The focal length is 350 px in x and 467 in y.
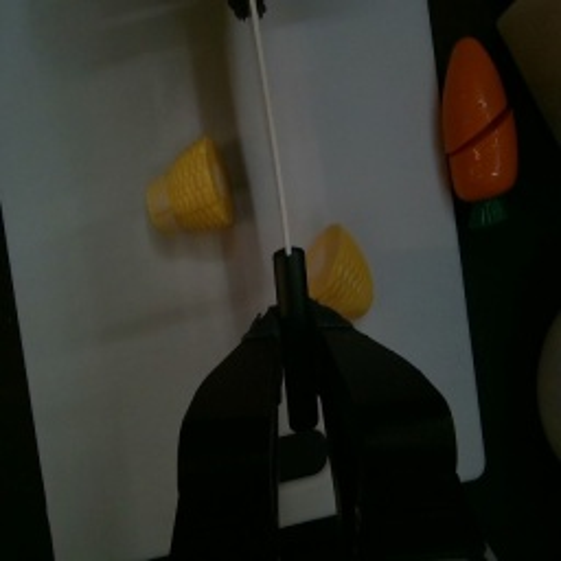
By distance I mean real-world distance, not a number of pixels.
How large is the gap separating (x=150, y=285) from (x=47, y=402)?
83mm

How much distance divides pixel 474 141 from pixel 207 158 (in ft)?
0.478

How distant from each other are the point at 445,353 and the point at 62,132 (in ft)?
0.862

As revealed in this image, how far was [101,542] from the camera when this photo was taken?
208 millimetres

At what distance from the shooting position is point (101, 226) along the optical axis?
0.214 meters

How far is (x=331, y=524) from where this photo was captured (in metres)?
0.212

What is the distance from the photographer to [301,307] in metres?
0.118

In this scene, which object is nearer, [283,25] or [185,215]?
[185,215]

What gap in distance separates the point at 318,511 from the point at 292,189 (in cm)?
15.0

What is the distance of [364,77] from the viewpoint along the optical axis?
21.7 cm

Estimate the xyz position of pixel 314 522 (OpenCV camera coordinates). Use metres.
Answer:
(0.021, 0.112, 0.212)

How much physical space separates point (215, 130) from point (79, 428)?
0.162 metres

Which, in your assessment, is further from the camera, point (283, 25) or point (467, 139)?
point (283, 25)

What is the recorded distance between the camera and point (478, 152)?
0.187 metres

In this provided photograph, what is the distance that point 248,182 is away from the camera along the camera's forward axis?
21.5cm

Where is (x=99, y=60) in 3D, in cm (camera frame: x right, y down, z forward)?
(-11.5, -10.6, 21.8)

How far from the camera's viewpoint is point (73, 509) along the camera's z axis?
209mm

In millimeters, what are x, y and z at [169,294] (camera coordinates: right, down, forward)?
(-68, 6, 213)

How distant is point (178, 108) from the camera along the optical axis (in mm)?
217

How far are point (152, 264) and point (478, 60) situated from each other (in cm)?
20.9
